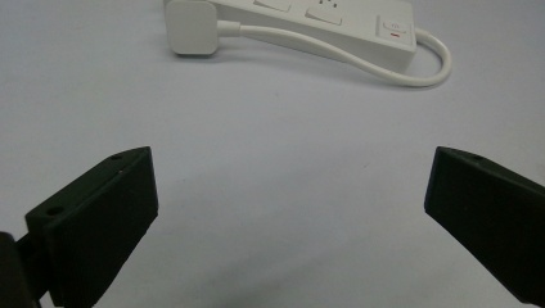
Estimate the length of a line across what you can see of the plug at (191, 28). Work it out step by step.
Real size ≈ 3.7 cm
Opposite edges: (166, 28), (217, 28)
Apparent size = 217 - 166 = 51 px
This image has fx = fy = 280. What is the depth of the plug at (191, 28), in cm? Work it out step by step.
Distance = focal length * real size / apparent size = 280 * 3.7 / 51 = 20.3 cm
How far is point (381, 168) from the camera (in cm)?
17.3
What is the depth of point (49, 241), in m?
0.054
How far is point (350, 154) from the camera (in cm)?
17.6
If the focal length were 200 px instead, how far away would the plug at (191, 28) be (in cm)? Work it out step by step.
Distance = focal length * real size / apparent size = 200 * 3.7 / 51 = 14.5 cm
